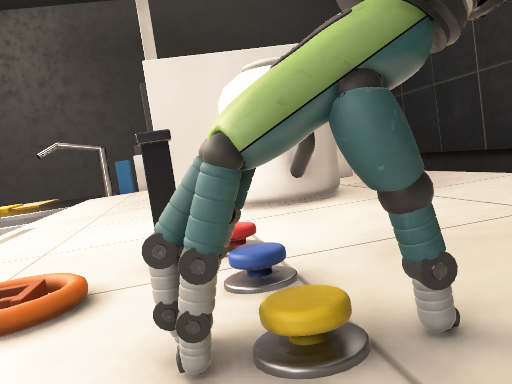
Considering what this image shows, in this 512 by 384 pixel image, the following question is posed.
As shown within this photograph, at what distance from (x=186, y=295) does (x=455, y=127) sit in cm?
199.9

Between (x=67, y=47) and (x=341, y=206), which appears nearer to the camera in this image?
(x=341, y=206)

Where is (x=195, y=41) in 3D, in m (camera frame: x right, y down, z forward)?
(-0.350, -0.871, 2.686)

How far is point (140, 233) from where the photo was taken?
65.6 cm

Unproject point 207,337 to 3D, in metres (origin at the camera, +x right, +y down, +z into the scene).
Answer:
(-0.020, 0.060, 0.191)

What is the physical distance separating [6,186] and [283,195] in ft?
7.588

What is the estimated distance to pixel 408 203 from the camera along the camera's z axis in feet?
0.605

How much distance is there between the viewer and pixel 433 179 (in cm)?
78.5

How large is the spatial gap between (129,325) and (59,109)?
258.2cm

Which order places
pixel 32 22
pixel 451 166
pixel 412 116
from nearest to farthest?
pixel 451 166 → pixel 412 116 → pixel 32 22

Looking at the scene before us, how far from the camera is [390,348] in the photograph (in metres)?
0.194

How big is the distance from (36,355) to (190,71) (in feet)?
2.789

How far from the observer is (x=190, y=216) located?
0.610ft

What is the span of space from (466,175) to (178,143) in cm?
58.4

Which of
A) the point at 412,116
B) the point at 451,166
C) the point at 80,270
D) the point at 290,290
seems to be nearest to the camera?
the point at 290,290

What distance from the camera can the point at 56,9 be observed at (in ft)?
8.364

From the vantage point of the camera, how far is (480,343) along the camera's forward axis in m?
0.187

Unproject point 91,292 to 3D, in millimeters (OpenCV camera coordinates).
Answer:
(-128, 78, 362)

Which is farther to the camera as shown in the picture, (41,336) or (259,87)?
(41,336)

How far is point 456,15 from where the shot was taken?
0.185 m

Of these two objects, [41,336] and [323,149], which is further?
[323,149]

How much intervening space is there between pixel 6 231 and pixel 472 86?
1.719 metres

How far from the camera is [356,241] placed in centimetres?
40.3
